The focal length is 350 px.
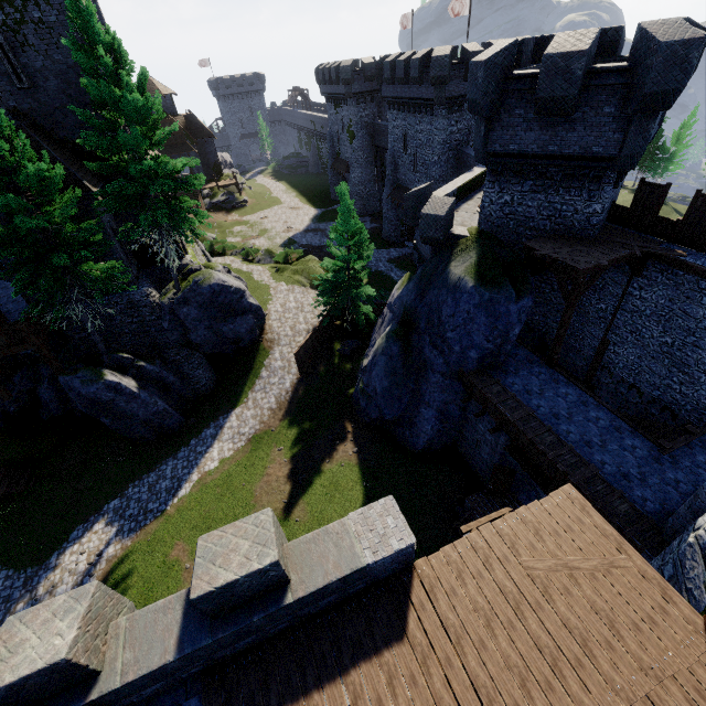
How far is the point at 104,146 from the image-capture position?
1524cm

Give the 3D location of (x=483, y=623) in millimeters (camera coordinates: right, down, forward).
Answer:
(2303, 4771, 6219)

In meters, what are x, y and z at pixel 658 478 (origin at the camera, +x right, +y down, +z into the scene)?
(10.34, 4.25, 11.97)

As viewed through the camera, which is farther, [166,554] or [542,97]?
[166,554]

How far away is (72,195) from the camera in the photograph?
16.9 meters

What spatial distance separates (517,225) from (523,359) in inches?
247

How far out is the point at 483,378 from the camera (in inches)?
642

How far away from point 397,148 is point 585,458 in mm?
35228

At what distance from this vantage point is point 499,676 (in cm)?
568

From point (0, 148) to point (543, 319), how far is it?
24.9 m

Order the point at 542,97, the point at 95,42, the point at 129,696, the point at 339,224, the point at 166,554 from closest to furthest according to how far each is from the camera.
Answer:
1. the point at 129,696
2. the point at 542,97
3. the point at 95,42
4. the point at 166,554
5. the point at 339,224

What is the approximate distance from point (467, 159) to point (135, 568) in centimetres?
3623

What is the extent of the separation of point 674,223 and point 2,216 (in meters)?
30.7

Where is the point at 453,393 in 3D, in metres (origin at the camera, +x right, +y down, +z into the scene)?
(5.07, 2.02, 17.73)

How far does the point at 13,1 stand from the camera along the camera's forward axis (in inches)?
635

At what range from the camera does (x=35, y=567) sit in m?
17.6

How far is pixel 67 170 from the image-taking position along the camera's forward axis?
17953 mm

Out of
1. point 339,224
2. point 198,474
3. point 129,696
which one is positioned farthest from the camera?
point 339,224

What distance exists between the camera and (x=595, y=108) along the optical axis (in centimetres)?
1228

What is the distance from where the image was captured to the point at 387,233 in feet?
141

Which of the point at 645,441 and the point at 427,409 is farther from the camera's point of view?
the point at 427,409

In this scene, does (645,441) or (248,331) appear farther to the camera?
(248,331)

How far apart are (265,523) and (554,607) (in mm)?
5371
